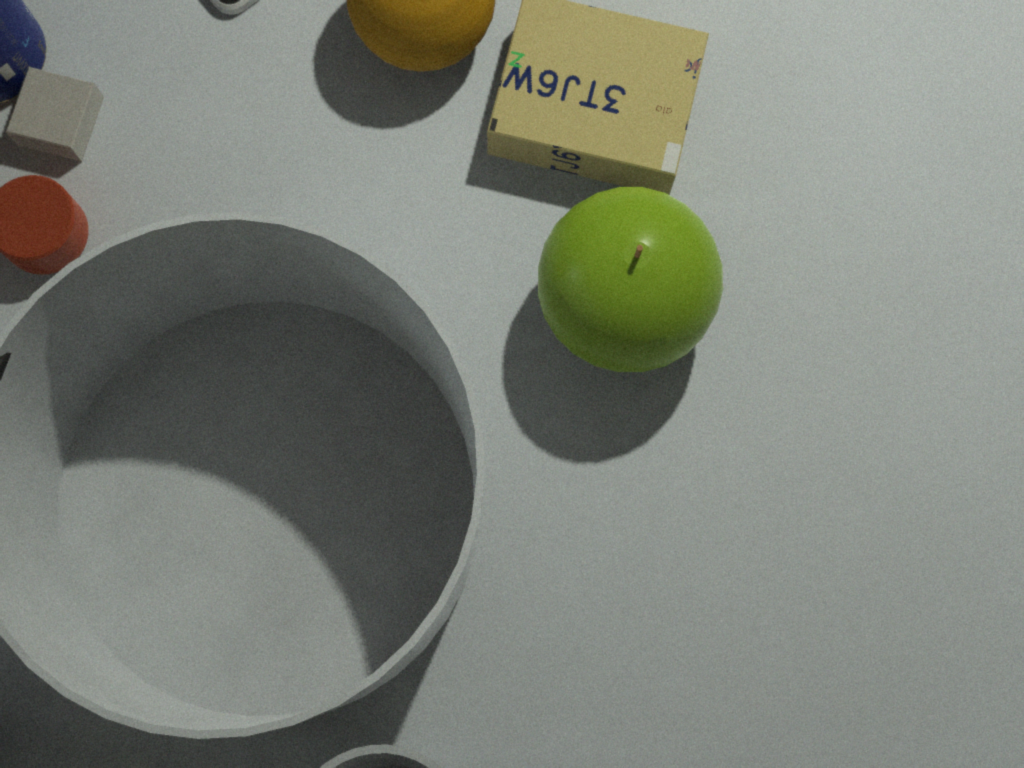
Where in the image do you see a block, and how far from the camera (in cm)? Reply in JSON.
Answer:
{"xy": [55, 114], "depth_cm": 67.3}

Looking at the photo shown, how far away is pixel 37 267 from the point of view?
0.66 metres

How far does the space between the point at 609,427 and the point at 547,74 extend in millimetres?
166

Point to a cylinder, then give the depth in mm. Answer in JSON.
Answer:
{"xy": [40, 225], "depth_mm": 654}

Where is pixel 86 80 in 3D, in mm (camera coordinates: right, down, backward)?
(-206, -147, -695)

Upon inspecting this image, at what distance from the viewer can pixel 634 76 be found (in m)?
0.67

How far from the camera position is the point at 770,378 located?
0.67 m

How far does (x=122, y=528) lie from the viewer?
646mm

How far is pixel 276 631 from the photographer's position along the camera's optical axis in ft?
2.09

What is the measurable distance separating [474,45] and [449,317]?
0.417ft

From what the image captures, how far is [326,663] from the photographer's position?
63.5cm

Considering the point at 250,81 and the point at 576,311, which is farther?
the point at 250,81

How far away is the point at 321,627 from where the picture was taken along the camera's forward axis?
0.64m

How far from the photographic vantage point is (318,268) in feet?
1.99

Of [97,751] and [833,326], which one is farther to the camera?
[833,326]

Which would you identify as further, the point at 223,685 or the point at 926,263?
the point at 926,263

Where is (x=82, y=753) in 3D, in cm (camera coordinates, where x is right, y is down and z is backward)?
(-18.8, 16.2, -63.0)

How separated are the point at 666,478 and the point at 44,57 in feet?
1.18

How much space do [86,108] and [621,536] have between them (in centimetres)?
31.9
